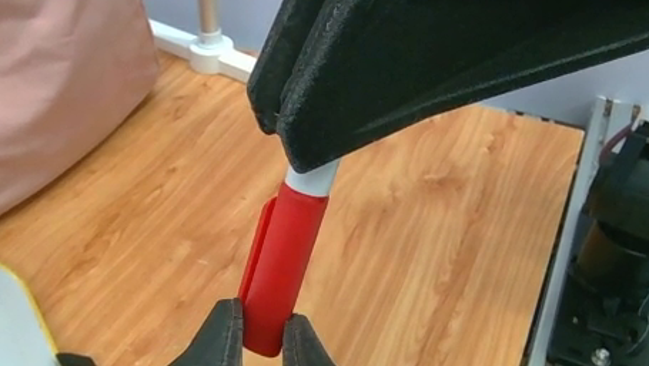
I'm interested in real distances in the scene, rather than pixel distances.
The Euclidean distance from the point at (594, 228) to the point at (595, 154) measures 0.212m.
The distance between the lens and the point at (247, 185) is 0.615m.
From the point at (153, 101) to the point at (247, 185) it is 0.197m.
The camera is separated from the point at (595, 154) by 0.684m.
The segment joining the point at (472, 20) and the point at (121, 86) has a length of 0.558m.
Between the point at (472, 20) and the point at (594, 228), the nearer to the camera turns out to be the point at (472, 20).
